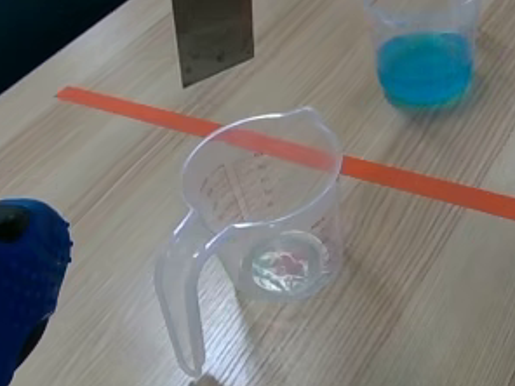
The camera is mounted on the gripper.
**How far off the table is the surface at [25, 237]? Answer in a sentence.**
It's 263 mm up.

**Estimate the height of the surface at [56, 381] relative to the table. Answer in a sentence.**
Its height is 0 mm.

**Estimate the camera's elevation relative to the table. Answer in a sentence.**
It's 326 mm up.

